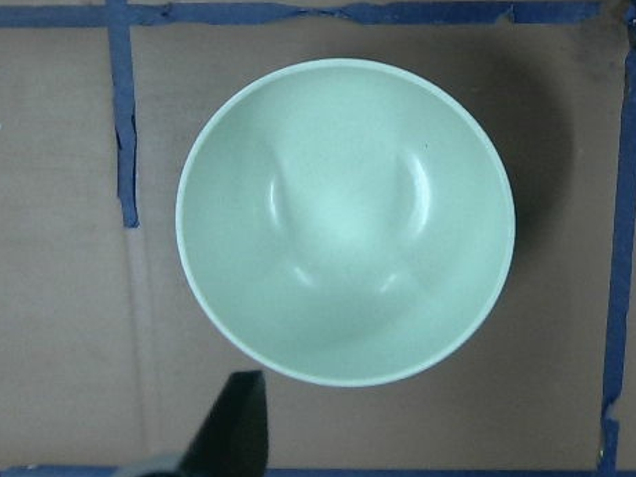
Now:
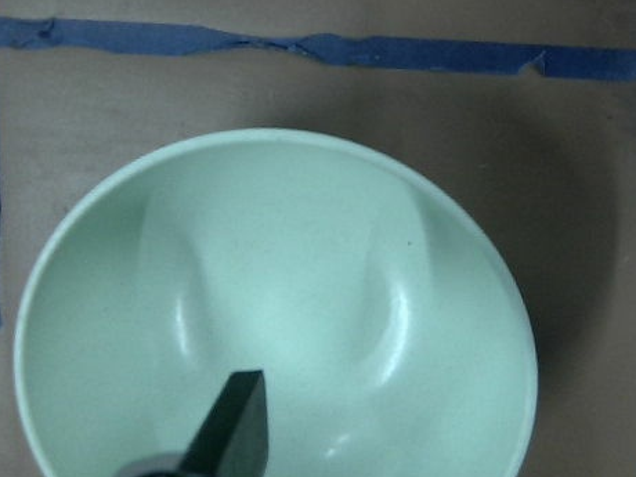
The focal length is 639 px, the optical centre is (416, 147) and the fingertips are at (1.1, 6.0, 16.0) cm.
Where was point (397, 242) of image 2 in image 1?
[418, 146]
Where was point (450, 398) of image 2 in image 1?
[459, 250]
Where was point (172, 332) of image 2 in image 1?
[266, 219]
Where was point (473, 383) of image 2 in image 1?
[474, 235]
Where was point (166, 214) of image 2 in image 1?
[259, 132]
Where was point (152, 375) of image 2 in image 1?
[256, 247]
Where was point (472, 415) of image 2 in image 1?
[474, 256]
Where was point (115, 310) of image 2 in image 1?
[230, 200]
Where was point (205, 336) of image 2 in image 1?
[287, 222]
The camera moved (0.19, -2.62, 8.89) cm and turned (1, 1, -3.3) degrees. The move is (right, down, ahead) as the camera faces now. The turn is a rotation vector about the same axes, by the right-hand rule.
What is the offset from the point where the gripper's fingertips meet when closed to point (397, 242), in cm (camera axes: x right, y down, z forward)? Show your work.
In image 1: (418, 146)
Lens distortion: small
Corrected for the turn = (418, 146) rotated by (-1, -1, 3.3) degrees = (407, 157)
Shift in y = 157 - 242 = -85 px
Pixels from centre = 157 - 147 = 10 px
Depth = (focal length * move down - pixels from centre * move ahead) / shift = (639 * (-2.62) - 10 * 8.89) / (-85) = (-1674.18 - 88.9) / (-85) = -1763.08 / (-85) = 20.7 cm
Right of the camera = (x - centre x) * depth / focal length = (397 - 416) * 20.7 / 639 = -0.6 cm
Down from the camera = (y - centre y) * depth / focal length = (242 - 147) * 20.7 / 639 = 3.1 cm
From the fingertips = (right, down, depth) - fingertips = (-0.6, 3.1, 20.7) - (1.1, 6.0, 16.0) = (-1.7, -2.9, 4.7) cm
Is that point where the fingertips would close? no
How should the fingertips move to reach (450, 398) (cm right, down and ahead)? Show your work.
In image 1: (459, 250)
Lens distortion: small
Corrected for the turn = (459, 250) rotated by (-1, -1, 3.3) degrees = (442, 263)
Shift in y = 263 - 398 = -135 px
Pixels from centre = 263 - 147 = 116 px
Depth = (focal length * move down - pixels from centre * move ahead) / shift = (639 * (-2.62) - 116 * 8.89) / (-135) = (-1674.18 - 1031.24) / (-135) = -2705.42 / (-135) = 20.0 cm
Right of the camera = (x - centre x) * depth / focal length = (450 - 416) * 20.0 / 639 = 1.1 cm
Down from the camera = (y - centre y) * depth / focal length = (398 - 147) * 20.0 / 639 = 7.9 cm
From the fingertips = (right, down, depth) - fingertips = (1.1, 7.9, 20.0) - (1.1, 6.0, 16.0) = (0.0, 1.9, 4.0) cm
Is that point where the fingertips would close? no
